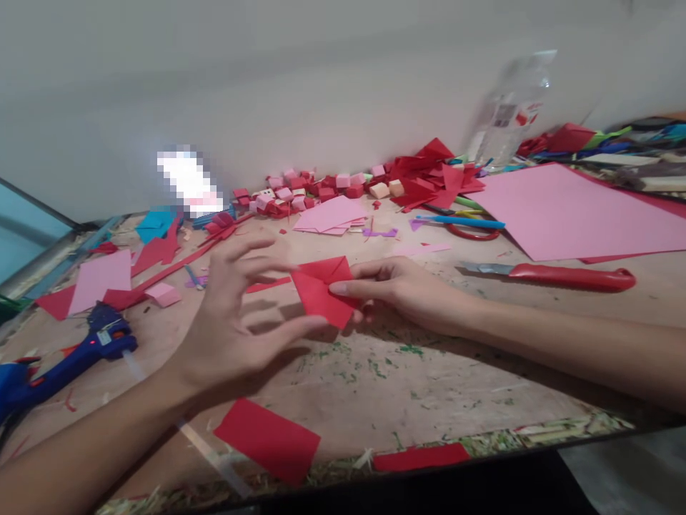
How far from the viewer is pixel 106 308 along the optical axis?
10.68 inches

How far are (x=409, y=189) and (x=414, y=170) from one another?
69 mm

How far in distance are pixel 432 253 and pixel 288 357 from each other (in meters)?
0.258

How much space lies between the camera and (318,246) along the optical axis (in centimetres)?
36.8

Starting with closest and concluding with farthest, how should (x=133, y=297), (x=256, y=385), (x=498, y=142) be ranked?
(x=256, y=385)
(x=133, y=297)
(x=498, y=142)

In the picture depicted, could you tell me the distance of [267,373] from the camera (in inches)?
8.54

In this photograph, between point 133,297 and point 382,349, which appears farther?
point 133,297

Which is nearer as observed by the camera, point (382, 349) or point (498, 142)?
point (382, 349)

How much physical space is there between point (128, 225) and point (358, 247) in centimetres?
55.9

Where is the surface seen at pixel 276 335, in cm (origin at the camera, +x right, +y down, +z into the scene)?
(-5.0, 7.7, 16.4)

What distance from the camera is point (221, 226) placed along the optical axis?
427 millimetres

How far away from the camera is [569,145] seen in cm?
50.1

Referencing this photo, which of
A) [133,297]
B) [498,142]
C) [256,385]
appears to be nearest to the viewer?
[256,385]

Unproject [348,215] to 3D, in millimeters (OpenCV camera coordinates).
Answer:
(8, -104, 424)

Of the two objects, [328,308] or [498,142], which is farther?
[498,142]

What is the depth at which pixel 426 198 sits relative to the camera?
43.8cm

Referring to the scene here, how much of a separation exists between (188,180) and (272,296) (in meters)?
0.420

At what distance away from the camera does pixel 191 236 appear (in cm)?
42.3

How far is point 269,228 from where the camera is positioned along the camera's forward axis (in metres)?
0.422

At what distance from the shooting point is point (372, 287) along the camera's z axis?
0.665ft

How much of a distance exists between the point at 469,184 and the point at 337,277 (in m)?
0.397

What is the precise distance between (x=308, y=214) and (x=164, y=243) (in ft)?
0.953

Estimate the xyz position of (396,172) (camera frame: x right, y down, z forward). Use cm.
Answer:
(11.4, -24.3, 49.7)
